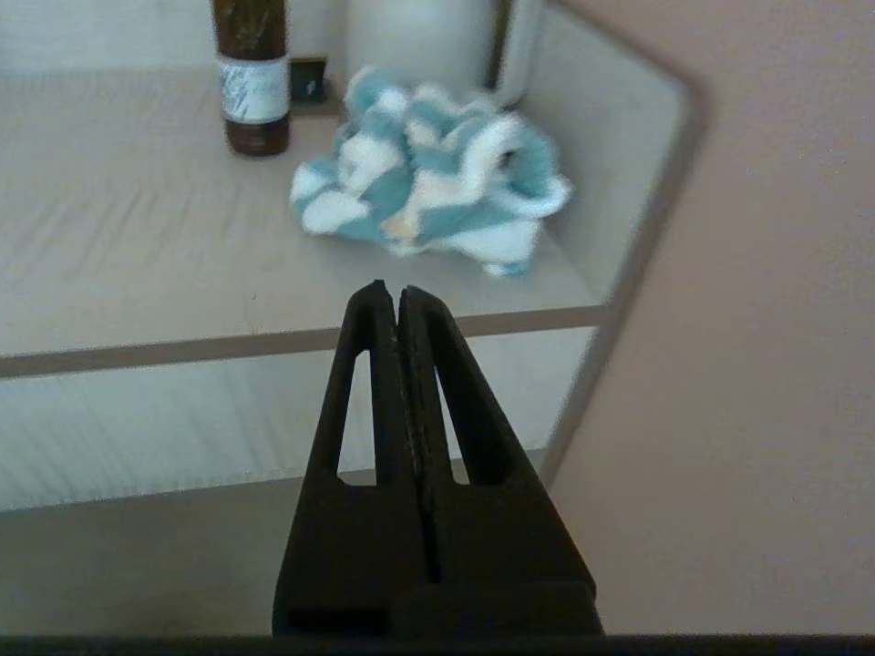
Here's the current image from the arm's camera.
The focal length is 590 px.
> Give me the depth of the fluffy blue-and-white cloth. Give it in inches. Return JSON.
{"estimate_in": 15}
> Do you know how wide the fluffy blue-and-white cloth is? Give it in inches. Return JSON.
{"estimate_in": 7}
